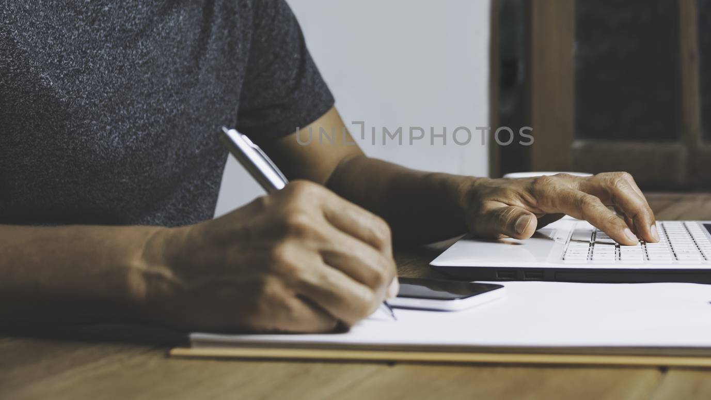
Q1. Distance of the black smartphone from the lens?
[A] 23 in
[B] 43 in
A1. A

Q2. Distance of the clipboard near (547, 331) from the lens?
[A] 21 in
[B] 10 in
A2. A

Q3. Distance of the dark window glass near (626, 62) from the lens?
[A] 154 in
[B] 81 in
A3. B

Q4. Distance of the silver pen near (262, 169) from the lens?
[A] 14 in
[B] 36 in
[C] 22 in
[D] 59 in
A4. C

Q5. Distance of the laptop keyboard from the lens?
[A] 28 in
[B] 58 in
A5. A

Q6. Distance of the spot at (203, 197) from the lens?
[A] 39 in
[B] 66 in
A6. A

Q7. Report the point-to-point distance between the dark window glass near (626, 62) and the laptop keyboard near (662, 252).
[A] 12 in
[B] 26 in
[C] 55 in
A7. C

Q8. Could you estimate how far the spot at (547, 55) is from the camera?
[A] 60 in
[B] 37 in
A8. A

